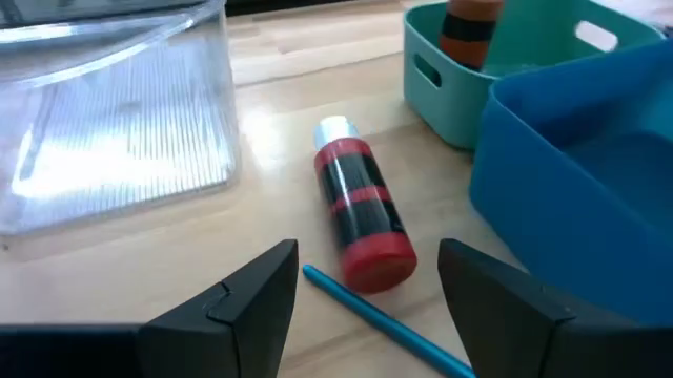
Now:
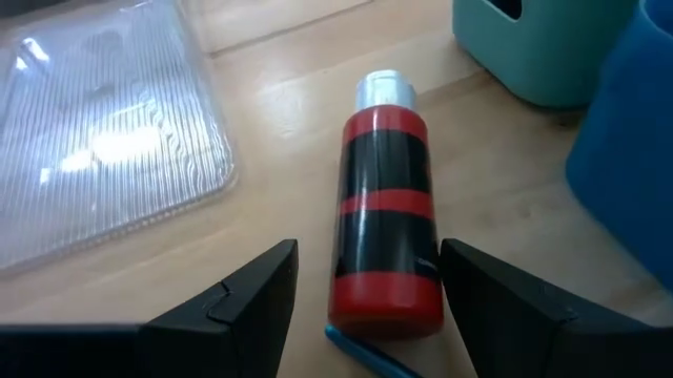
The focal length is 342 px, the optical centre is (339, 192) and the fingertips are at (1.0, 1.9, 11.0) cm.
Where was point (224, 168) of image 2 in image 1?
[228, 169]
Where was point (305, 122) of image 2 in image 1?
[291, 144]
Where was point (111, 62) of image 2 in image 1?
[139, 87]
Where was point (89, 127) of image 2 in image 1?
[120, 132]
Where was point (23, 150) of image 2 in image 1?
[64, 143]
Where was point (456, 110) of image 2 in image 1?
[404, 145]
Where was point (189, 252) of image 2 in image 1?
[198, 224]
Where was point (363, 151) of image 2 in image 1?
[335, 169]
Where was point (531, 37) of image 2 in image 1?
[449, 101]
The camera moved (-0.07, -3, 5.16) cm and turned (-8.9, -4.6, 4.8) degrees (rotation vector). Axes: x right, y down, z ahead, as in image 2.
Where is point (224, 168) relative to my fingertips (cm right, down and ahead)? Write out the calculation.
Same point in image 1: (228, 169)
Lens distortion: small
Corrected for the turn = (228, 169) rotated by (8.9, 4.6, -4.8) degrees = (252, 124)
Parallax in y = 124 - 168 = -44 px
Pixels from centre = 124 - 192 = -68 px
Depth = (focal length * move down - pixels from centre * move ahead) / parallax = (342 * (-3) - (-68) * 5.16) / (-44) = (-1026 - (-350.88)) / (-44) = -675.12 / (-44) = 15.3 cm
Right of the camera = (x - centre x) * depth / focal length = (224 - 339) * 15.3 / 342 = -5.1 cm
Down from the camera = (y - centre y) * depth / focal length = (168 - 192) * 15.3 / 342 = -1.1 cm
Offset = (right, down, depth) - fingertips = (-5.1, -1.1, 15.3) - (1.0, 1.9, 11.0) = (-6.1, -3.0, 4.3) cm
Would closing now pinch that exact spot? no
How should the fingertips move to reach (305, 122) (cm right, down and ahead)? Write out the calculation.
Same point in image 1: (291, 144)
Lens distortion: small
Corrected for the turn = (291, 144) rotated by (8.9, 4.6, -4.8) degrees = (311, 92)
Parallax in y = 92 - 122 = -30 px
Pixels from centre = 92 - 192 = -100 px
Depth = (focal length * move down - pixels from centre * move ahead) / parallax = (342 * (-3) - (-100) * 5.16) / (-30) = (-1026 - (-516)) / (-30) = -510 / (-30) = 17.0 cm
Right of the camera = (x - centre x) * depth / focal length = (305 - 339) * 17.0 / 342 = -1.7 cm
Down from the camera = (y - centre y) * depth / focal length = (122 - 192) * 17.0 / 342 = -3.5 cm
Offset = (right, down, depth) - fingertips = (-1.7, -3.5, 17.0) - (1.0, 1.9, 11.0) = (-2.7, -5.4, 6.0) cm
Would closing now pinch that exact spot? no
